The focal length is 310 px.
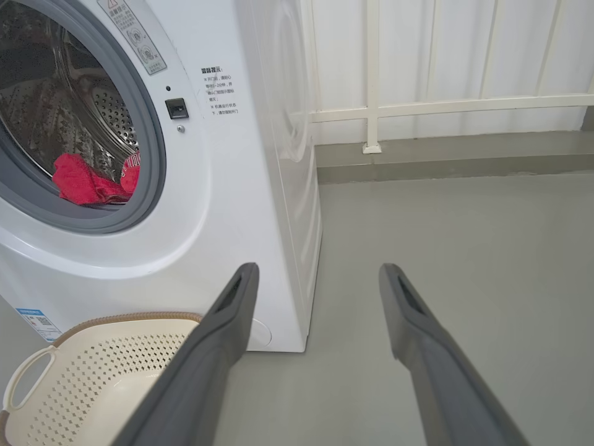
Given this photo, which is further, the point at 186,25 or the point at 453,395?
the point at 186,25

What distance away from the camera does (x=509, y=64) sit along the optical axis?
111.5cm

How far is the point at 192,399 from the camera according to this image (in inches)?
2.32

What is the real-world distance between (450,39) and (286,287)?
45.41 inches

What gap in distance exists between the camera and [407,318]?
8.0 cm

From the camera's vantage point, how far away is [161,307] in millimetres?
539

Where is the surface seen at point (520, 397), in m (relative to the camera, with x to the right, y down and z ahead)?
(0.371, 0.289, 0.452)

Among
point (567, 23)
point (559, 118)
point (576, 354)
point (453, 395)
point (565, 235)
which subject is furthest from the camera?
point (559, 118)

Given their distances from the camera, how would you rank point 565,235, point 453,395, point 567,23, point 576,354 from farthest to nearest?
point 567,23
point 565,235
point 576,354
point 453,395

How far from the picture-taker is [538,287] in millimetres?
641

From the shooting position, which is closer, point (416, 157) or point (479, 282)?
point (479, 282)

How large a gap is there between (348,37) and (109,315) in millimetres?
1183

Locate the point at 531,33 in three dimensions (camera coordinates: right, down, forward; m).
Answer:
(0.835, -0.676, 1.055)

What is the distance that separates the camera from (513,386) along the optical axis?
469 millimetres

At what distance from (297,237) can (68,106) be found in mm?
633

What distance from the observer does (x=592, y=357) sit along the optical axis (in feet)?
1.59

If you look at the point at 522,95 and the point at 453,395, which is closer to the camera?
the point at 453,395

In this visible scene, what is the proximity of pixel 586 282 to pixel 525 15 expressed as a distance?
958mm

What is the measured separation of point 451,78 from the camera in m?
1.17

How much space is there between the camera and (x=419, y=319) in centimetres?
7.9

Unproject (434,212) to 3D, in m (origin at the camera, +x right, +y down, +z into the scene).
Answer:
(0.447, -0.035, 0.966)

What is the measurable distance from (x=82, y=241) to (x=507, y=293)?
33.36 inches

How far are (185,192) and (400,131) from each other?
1.19 metres
